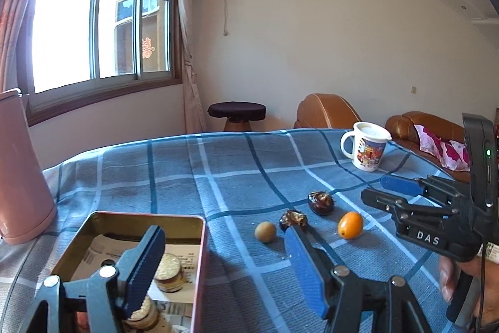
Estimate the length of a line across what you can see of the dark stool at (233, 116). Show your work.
Actual span ~ 54.5 cm
Edges: (211, 116), (265, 116)
Span in the image = 265 - 211 = 54 px
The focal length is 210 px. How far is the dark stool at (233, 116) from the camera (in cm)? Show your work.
Depth = focal length * actual span / span in the image = 210 * 54.5 / 54 = 211.9 cm
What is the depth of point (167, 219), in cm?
23.1
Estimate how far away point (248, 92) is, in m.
2.41
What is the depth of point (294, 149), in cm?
46.0
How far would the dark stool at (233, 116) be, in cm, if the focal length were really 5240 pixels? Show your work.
Depth = focal length * actual span / span in the image = 5240 * 54.5 / 54 = 5288.5 cm
